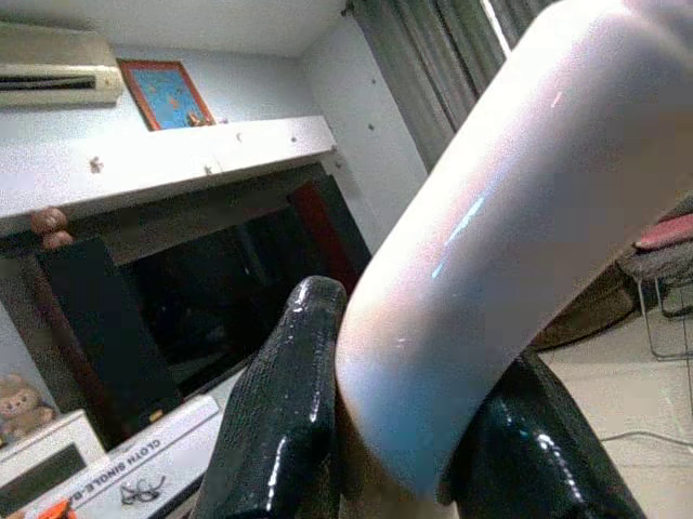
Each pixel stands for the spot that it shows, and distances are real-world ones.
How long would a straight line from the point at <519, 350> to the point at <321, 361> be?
1 inch

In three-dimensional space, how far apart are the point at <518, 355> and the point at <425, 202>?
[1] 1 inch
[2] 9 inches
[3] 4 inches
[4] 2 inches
1

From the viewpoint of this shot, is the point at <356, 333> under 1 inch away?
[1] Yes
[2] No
2

